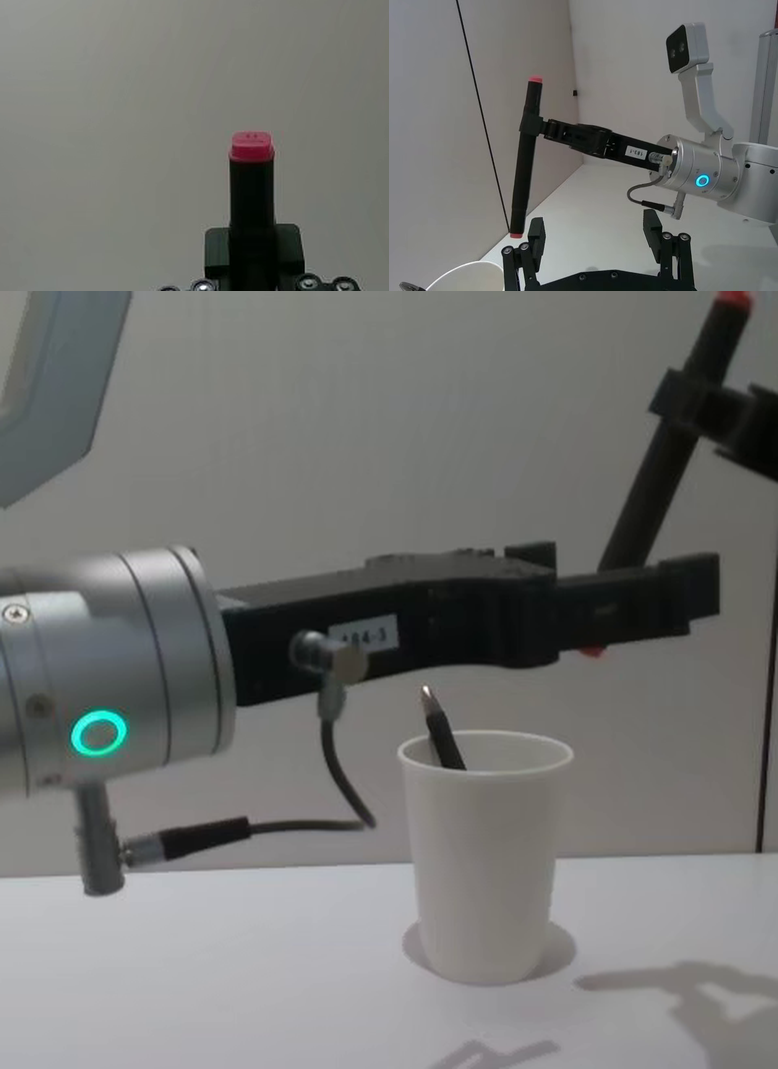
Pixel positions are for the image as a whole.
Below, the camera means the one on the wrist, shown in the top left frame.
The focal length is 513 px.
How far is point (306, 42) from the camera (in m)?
0.39
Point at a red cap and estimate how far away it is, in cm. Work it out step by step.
Pixel: (250, 147)
Edge pixels: (231, 147), (272, 147)
Size in the image = 272 - 231 = 41 px
Physical size: about 1.3 cm
Distance = focal length * physical size / size in the image = 513 * 1.3 / 41 = 16.3 cm
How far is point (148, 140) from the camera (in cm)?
48.7
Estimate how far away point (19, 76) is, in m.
0.56
